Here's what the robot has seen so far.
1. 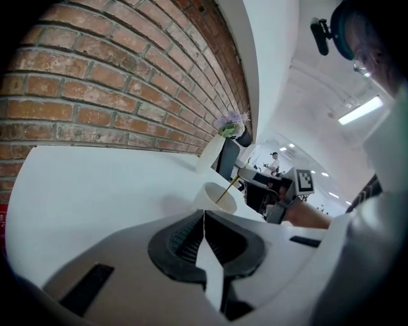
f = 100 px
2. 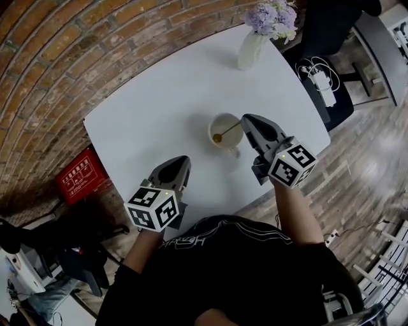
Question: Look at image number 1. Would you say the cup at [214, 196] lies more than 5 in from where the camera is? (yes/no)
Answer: Yes

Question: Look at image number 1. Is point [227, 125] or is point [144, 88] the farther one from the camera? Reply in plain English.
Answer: It would be point [227, 125].

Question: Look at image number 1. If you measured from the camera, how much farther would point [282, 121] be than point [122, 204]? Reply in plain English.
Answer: It's 85.8 in deeper.

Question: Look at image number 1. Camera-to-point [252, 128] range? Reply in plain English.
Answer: Estimated at 61.9 in.

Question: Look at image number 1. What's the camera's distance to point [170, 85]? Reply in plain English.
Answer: 11.5 in from the camera.

